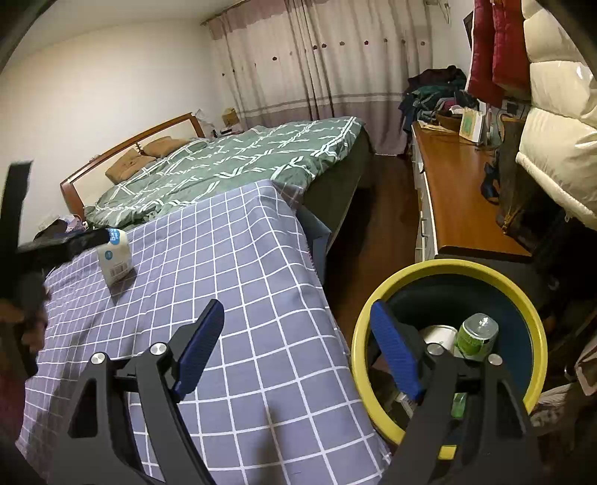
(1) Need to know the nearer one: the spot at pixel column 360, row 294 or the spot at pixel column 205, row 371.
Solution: spot at pixel column 205, row 371
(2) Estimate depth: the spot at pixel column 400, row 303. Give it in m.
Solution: 0.257
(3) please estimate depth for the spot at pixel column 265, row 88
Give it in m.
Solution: 2.549
